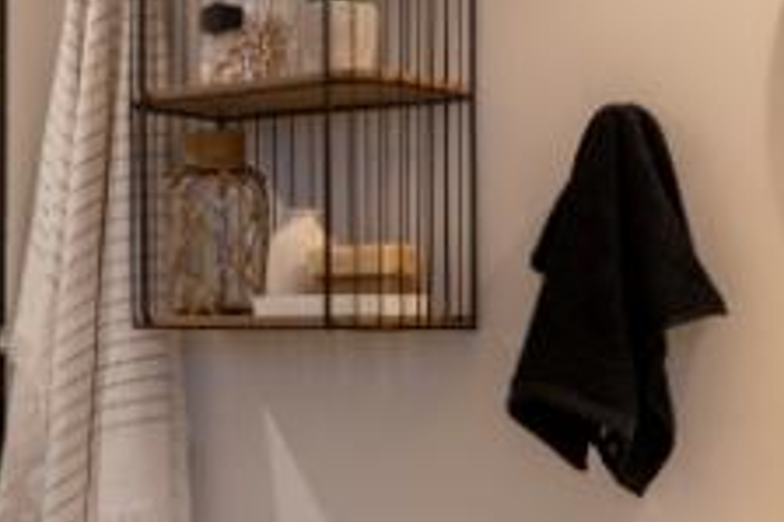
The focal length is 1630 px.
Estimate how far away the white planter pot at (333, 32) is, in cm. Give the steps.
Opposite edges: (297, 35), (379, 35)
Actual size ≈ 8.5 cm
Apparent size = 379 − 297 = 82 px
Distance from the camera = focal length × actual size ÷ apparent size = 1630 × 8.5 ÷ 82 = 169.0 cm
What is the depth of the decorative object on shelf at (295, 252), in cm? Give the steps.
Opposite edges: (299, 209), (293, 296)
Actual size ≈ 9.3 cm
Apparent size = √((299 − 293)² + (296 − 209)²) = 87 px
Distance from the camera = focal length × actual size ÷ apparent size = 1630 × 9.3 ÷ 87 = 174.2 cm
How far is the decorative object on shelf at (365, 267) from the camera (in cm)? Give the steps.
Opposite edges: (323, 266), (420, 266)
Actual size ≈ 10.0 cm
Apparent size = 420 − 323 = 97 px
Distance from the camera = focal length × actual size ÷ apparent size = 1630 × 10.0 ÷ 97 = 168.0 cm
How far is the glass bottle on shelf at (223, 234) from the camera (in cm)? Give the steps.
Opposite edges: (216, 125), (216, 318)
Actual size ≈ 22.2 cm
Apparent size = 318 − 125 = 193 px
Distance from the camera = focal length × actual size ÷ apparent size = 1630 × 22.2 ÷ 193 = 187.5 cm
